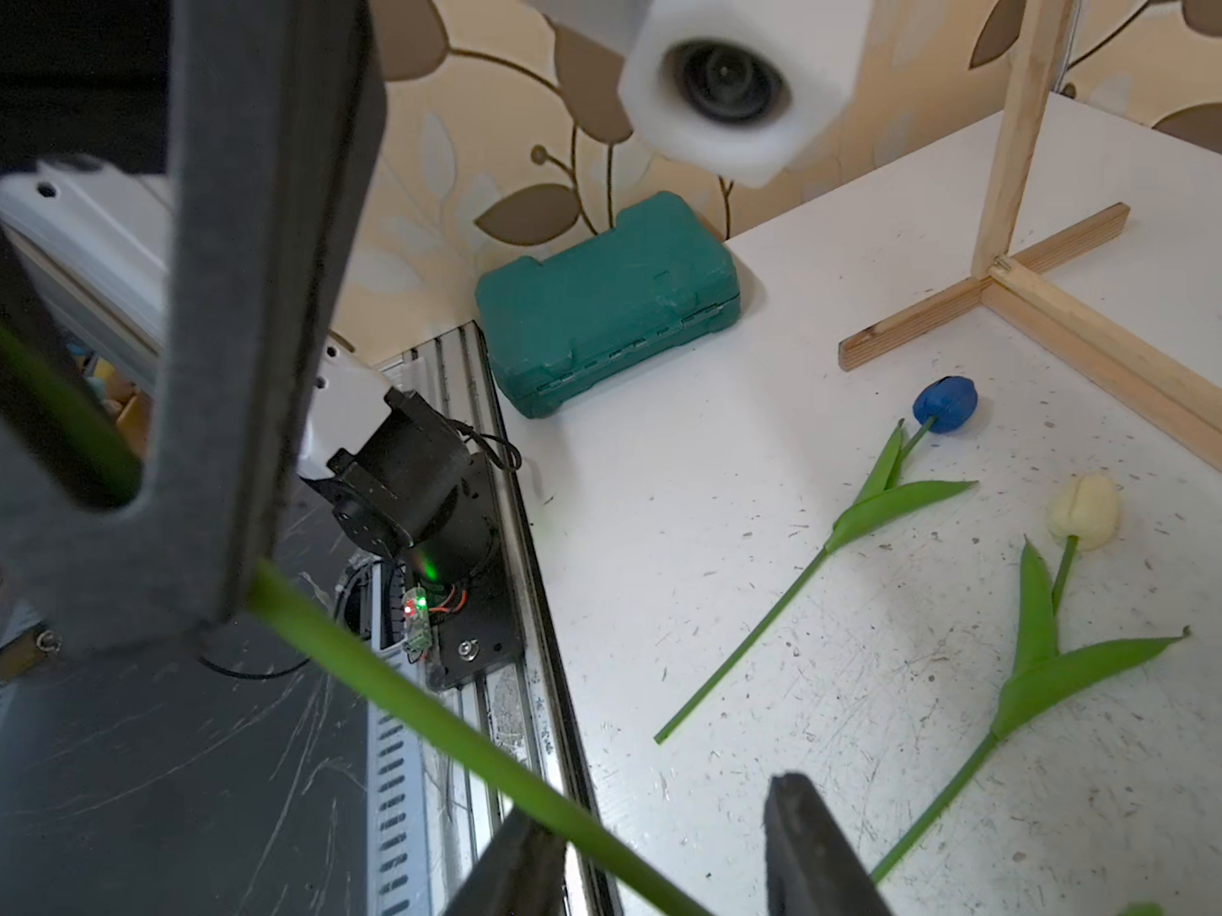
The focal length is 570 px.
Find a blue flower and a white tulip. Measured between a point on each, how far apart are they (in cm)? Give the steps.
Blue flower: pixel (948, 402), depth: about 39.8 cm
White tulip: pixel (1083, 514), depth: about 34.4 cm
Gap across the image: about 9.0 cm
Depth gap = 39.8 - 34.4 = 5.4 cm
Straight-line distance = sqrt(gap across the image^2 + depth gap^2) = sqrt(9.0^2 + 5.4^2) = 10.5 cm
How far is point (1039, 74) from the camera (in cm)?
35.5
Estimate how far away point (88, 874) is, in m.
0.391
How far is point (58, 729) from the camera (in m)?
0.472
